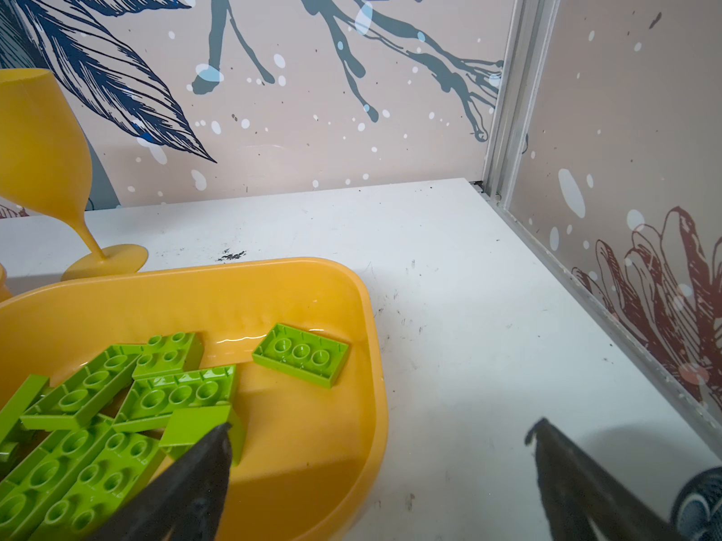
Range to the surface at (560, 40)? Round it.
Approximately 33 cm.
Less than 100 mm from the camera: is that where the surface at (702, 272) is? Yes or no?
No.
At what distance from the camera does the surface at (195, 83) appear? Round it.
Approximately 39 cm.
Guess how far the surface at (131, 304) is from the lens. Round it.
Approximately 23 cm.
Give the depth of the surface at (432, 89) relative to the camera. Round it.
Approximately 42 cm.
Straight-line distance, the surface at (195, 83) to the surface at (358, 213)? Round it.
Approximately 25 cm.
